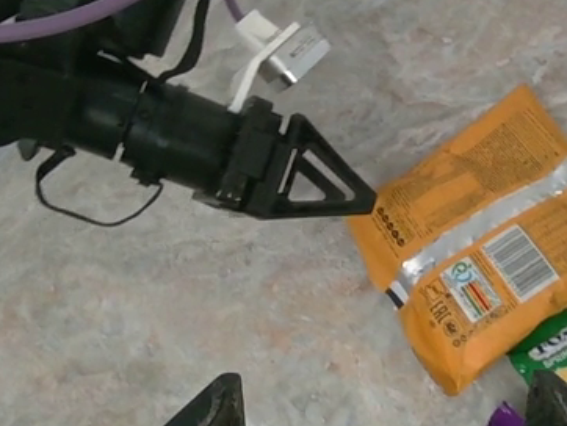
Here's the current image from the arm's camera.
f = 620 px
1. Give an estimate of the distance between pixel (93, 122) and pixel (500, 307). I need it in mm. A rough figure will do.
261
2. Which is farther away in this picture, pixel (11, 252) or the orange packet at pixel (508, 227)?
pixel (11, 252)
